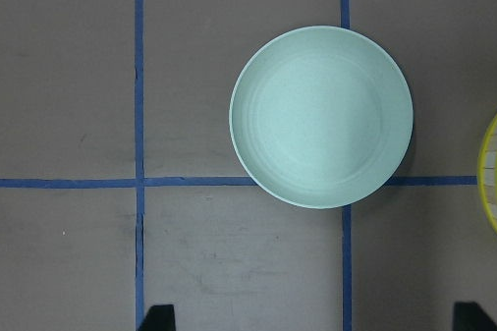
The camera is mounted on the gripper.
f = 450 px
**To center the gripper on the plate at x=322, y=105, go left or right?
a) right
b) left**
a) right

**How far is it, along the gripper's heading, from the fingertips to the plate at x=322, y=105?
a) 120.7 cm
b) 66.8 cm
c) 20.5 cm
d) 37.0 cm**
d) 37.0 cm

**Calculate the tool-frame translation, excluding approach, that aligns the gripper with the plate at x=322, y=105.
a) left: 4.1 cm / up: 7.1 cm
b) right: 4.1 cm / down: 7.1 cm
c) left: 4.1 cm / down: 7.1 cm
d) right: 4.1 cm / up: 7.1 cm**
d) right: 4.1 cm / up: 7.1 cm

